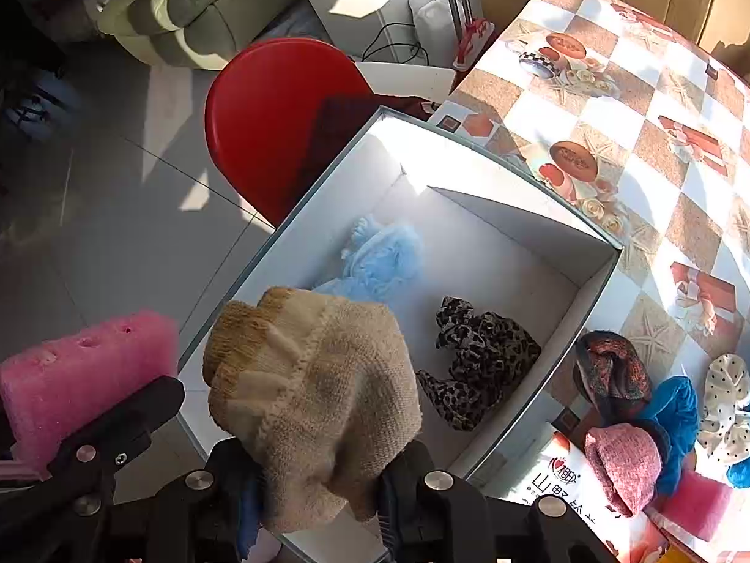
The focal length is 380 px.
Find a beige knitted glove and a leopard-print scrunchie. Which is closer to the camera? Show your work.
Beige knitted glove: at (316, 402), depth ≈ 8.2 cm
Leopard-print scrunchie: at (481, 359), depth ≈ 24.7 cm
Comparison: 8.2 < 24.7
Answer: beige knitted glove
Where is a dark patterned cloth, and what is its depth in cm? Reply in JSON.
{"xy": [616, 371], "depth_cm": 20.0}
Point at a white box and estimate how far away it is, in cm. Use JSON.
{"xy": [500, 212], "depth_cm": 27.7}
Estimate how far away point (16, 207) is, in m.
2.027
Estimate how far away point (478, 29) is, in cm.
70.0
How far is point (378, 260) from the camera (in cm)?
29.8
